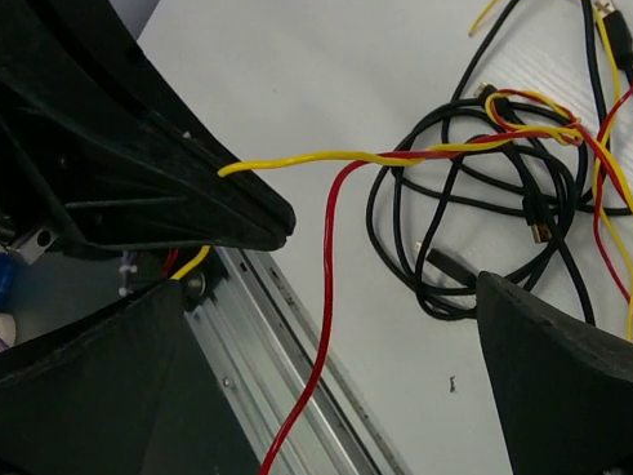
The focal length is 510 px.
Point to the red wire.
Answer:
(329, 216)

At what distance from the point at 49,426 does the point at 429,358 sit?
0.33 metres

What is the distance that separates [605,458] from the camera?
73 millimetres

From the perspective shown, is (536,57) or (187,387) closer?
(536,57)

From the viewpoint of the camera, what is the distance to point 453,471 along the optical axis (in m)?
0.36

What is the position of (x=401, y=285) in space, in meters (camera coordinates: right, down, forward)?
(0.067, 0.037, 0.396)

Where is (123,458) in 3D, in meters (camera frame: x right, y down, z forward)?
(-0.040, 0.046, 0.110)

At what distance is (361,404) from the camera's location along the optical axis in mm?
413

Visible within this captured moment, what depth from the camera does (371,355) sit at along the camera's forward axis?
40.9 cm

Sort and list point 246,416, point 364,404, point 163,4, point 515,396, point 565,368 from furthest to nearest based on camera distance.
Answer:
point 163,4, point 246,416, point 364,404, point 515,396, point 565,368

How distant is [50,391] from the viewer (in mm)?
84

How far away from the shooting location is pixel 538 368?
0.321 ft

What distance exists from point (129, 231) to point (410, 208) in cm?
24.1

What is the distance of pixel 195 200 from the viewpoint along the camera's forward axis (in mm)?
186

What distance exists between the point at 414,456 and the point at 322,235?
0.19m

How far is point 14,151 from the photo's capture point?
173 millimetres

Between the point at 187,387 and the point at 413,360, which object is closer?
the point at 413,360

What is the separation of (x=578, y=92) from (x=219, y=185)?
0.26m
